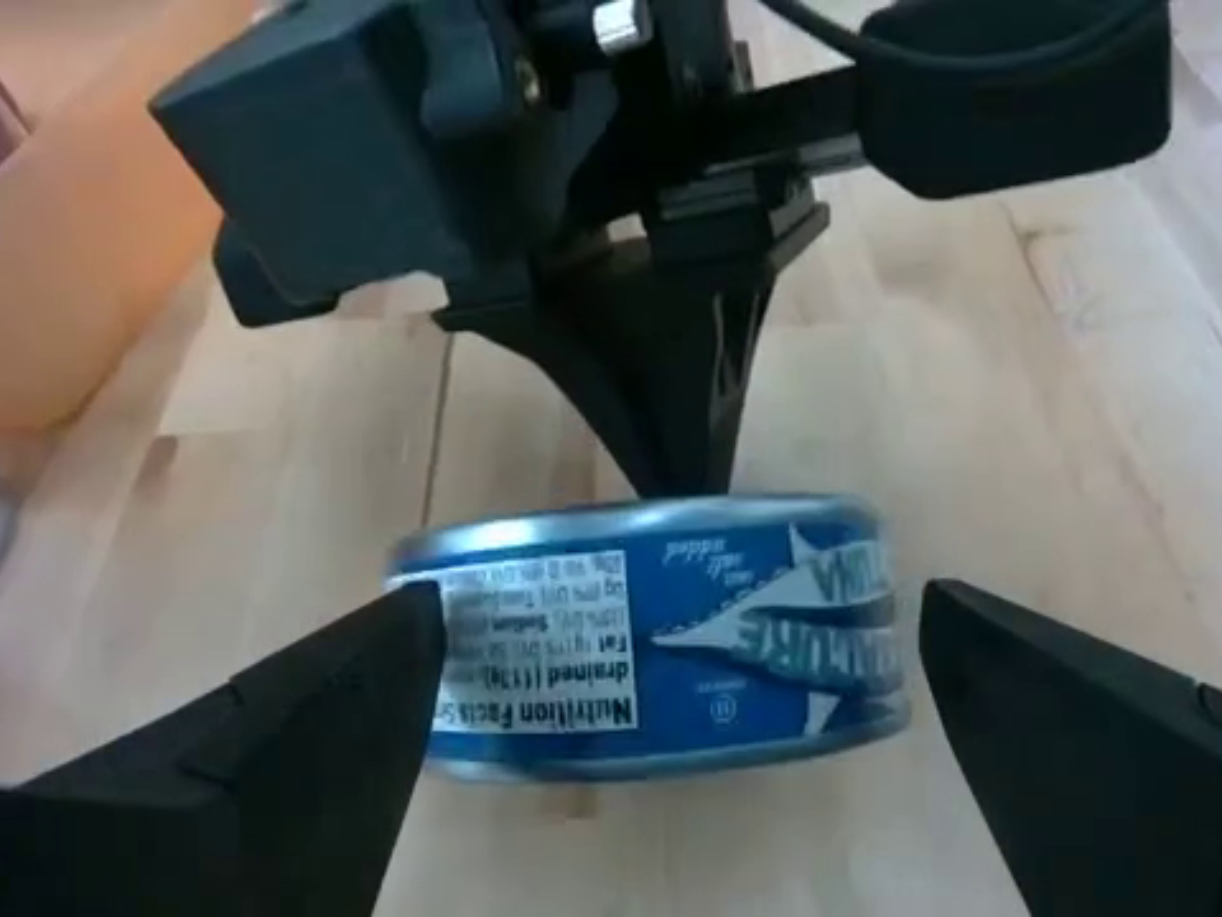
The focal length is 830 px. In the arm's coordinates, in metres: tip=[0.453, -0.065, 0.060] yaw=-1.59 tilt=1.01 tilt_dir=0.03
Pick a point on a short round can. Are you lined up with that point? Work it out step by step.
Short round can: pixel (670, 663)
Spot straight below the gripper: (689, 609)
Gap right in the picture ≈ -0.003 m
Gap up in the picture ≈ -0.011 m
Picture right, in the arm's axes = (cos(yaw), sin(yaw)) = (cos(-1.59), sin(-1.59)) = (-0.019, -1.000)
Picture up, in the arm's axes = (-sin(yaw), cos(yaw)) = (1.000, -0.019)
Move = gap right × picture right + gap up × picture up = -0.003 × (-0.019, -1.000) + (-0.011) × (1.000, -0.019) = (-0.011, 0.003) m
Goal = tip + move = (0.453, -0.065) + (-0.011, 0.003) = (0.442, -0.062) m
Distance to move = √((-0.011)² + 0.003²) = 0.011 m
Lined up (within 0.02 m)? 0.011 < 0.02, so yes
